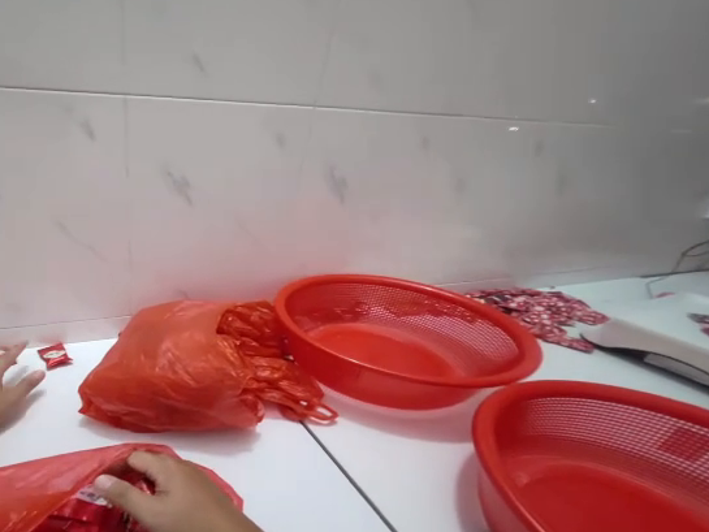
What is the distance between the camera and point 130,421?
1.296 feet

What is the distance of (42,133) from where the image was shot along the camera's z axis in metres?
0.384

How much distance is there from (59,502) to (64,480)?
0.022 metres

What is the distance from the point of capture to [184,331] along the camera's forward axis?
0.424m

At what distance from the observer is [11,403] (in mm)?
352

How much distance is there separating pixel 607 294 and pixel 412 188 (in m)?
0.830

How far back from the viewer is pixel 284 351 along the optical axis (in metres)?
0.619

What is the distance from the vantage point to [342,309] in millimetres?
867

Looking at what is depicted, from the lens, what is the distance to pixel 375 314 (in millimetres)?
875

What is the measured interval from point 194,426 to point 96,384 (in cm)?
12.8

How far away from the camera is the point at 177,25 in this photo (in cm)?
43.0

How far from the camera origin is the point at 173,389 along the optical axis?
0.370 m

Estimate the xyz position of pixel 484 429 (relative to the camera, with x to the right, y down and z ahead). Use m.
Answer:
(0.112, 0.203, 0.437)

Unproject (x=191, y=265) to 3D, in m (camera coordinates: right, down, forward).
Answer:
(-0.245, -0.003, 0.603)

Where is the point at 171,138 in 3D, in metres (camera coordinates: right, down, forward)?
(-0.220, -0.212, 0.484)
